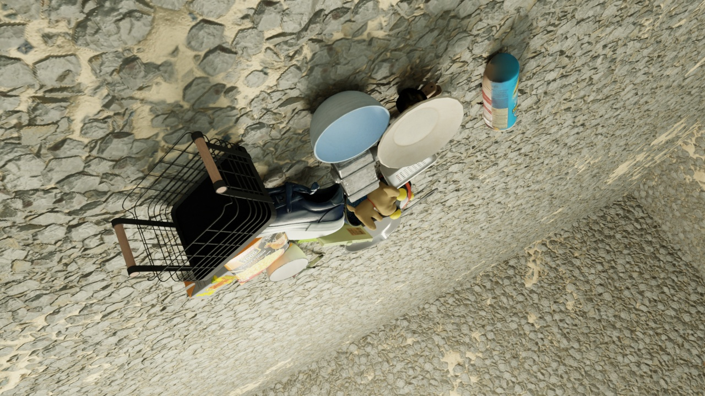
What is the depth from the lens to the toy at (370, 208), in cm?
116.7
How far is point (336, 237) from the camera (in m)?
1.32
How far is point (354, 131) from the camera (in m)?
0.87
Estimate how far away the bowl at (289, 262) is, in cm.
133.5
